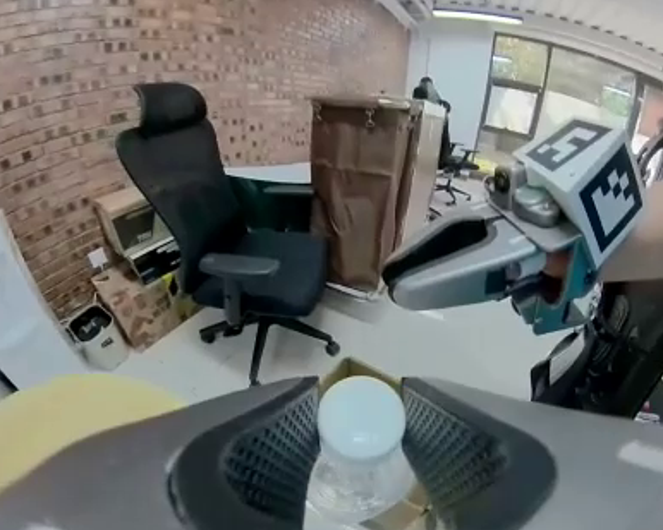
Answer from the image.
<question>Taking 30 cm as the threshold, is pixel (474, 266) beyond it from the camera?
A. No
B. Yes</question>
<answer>A</answer>
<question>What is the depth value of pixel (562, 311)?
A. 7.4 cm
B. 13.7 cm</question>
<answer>B</answer>
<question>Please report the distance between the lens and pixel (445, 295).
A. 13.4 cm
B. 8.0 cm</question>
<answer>A</answer>
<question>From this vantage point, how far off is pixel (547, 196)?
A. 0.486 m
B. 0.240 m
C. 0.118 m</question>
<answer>C</answer>
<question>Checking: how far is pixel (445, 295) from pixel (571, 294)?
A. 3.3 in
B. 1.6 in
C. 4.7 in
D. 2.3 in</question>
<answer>A</answer>
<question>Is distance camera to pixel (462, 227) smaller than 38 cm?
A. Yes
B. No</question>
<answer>A</answer>
